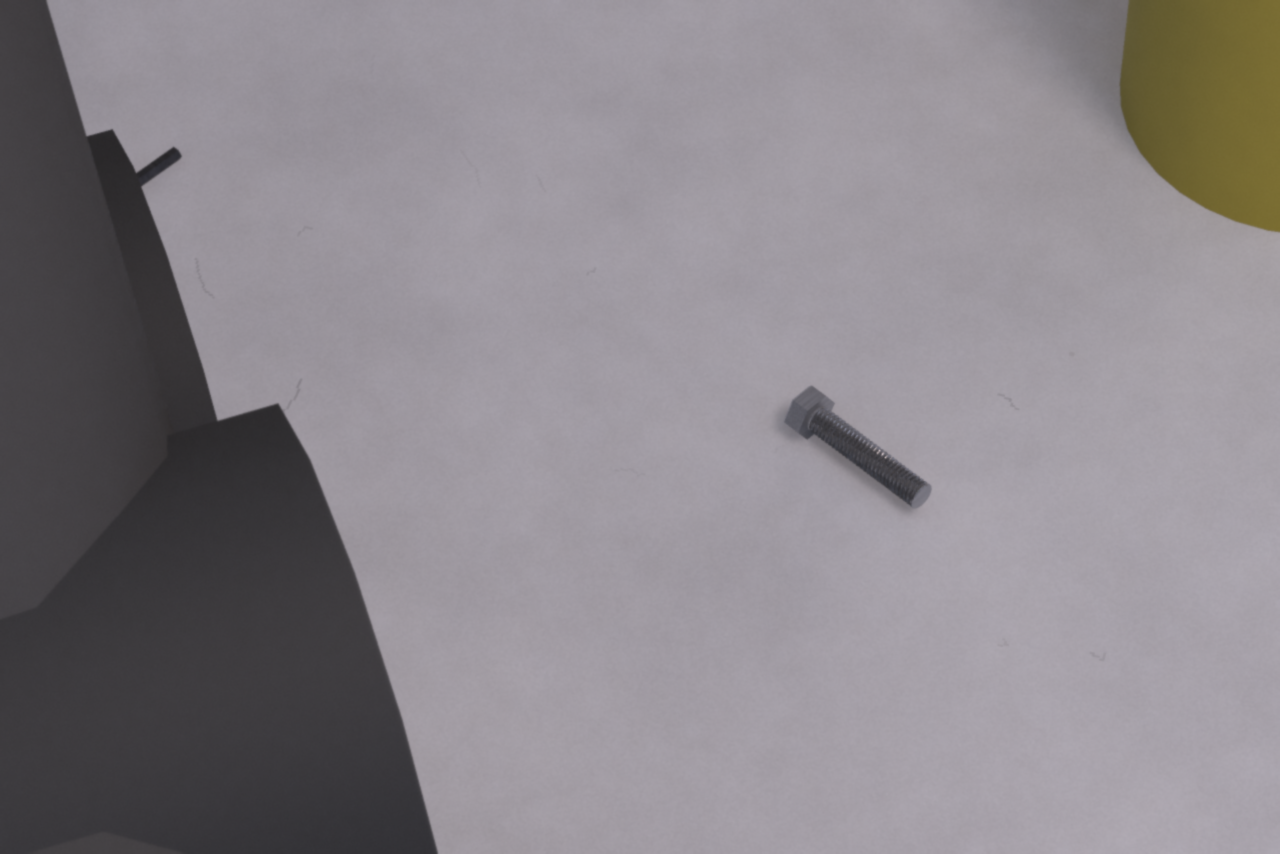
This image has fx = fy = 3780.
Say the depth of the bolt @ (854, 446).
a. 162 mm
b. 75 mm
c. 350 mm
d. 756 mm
d
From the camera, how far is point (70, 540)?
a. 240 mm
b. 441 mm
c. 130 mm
b
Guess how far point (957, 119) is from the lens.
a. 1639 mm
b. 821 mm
b
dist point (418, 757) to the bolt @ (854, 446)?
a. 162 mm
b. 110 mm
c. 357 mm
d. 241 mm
b
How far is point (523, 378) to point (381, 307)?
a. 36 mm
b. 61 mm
a
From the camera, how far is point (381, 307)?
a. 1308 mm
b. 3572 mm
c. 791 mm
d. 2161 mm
c
